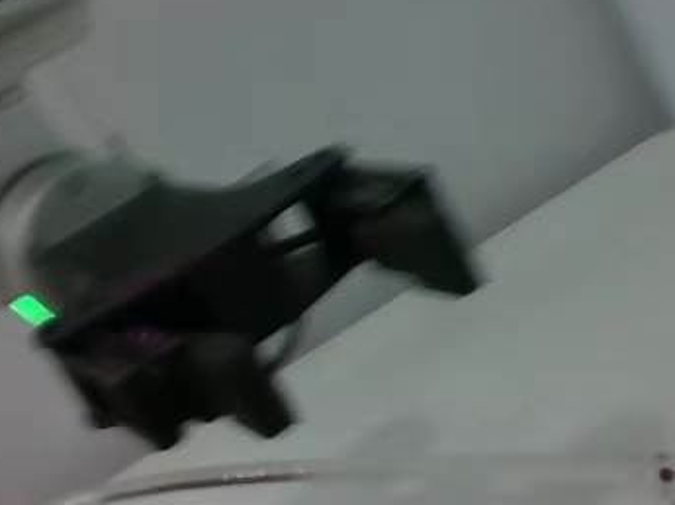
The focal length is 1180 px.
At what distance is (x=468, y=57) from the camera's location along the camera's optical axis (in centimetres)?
88.8

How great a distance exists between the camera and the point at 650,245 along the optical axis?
2.534ft

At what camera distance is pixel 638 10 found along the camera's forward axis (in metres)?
0.91

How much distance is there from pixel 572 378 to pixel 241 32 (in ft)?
1.12

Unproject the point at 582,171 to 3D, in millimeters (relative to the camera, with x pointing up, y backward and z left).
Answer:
(64, -933, -193)

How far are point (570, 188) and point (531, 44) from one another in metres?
0.12

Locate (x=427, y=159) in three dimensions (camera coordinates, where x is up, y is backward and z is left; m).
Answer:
(0.070, -0.894, -0.068)

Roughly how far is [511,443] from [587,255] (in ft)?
0.66

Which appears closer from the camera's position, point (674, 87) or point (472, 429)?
point (472, 429)

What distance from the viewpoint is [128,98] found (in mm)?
819

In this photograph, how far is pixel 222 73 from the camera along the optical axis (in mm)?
835

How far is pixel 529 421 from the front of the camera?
65.5 centimetres

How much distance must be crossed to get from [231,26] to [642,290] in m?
0.34

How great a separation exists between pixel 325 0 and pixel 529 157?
0.666ft

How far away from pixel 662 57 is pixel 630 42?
27mm

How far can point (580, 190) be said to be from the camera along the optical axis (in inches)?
35.90

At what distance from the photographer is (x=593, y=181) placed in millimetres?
914

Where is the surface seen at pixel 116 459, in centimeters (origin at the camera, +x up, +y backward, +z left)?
(-15.3, -88.2, 16.3)

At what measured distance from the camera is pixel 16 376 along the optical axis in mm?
849
